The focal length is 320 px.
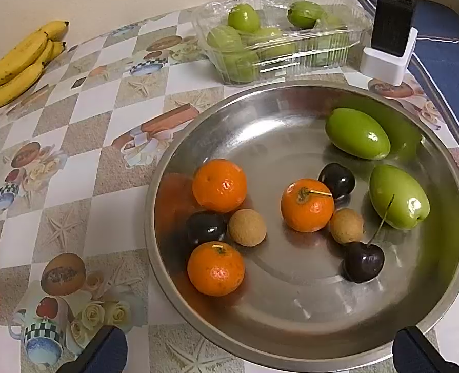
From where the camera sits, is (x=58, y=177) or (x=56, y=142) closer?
(x=58, y=177)

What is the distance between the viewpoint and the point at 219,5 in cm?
35.9

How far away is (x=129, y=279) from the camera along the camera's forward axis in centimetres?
22.9

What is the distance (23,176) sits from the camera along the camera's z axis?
12.91 inches

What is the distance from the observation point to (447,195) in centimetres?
19.5

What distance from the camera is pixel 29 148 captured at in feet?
1.174

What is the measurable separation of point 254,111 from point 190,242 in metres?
0.131

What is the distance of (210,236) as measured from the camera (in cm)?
21.7

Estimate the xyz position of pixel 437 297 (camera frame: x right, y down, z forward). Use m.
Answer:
(0.126, 0.063, 0.152)

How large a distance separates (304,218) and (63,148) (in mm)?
291

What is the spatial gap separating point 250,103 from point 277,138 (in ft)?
0.129

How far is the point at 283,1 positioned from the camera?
1.197 feet

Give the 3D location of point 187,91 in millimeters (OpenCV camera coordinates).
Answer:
(-48, -109, 345)

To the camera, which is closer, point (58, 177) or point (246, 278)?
point (246, 278)

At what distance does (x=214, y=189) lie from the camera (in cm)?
22.3

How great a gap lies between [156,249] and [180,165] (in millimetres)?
77

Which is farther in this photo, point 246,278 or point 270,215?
point 270,215

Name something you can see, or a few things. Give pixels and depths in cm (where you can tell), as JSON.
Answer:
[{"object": "metal dish", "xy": [439, 296], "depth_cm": 15.1}, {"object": "clear box", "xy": [280, 34]}]
